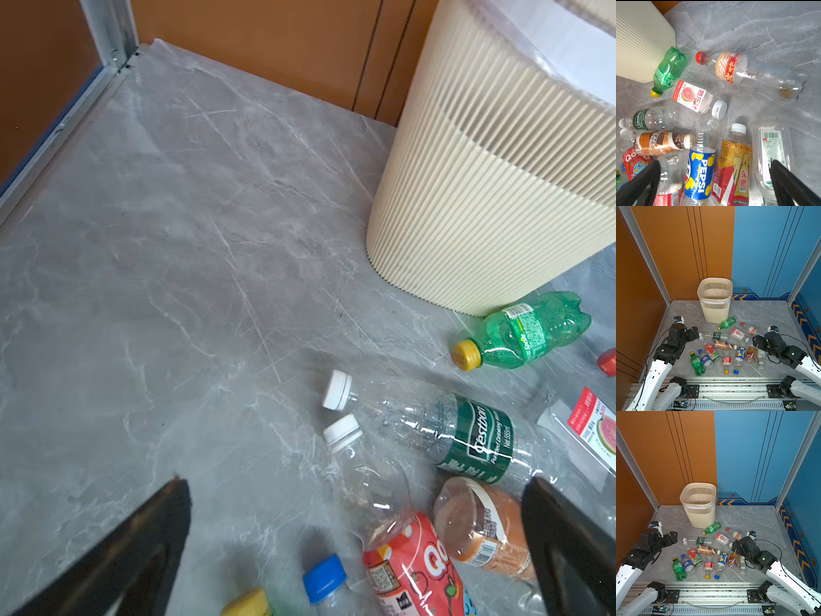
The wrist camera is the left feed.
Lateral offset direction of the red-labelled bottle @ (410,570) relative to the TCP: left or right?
Right
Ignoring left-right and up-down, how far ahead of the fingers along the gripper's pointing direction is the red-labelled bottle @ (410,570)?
Around 3.0 inches
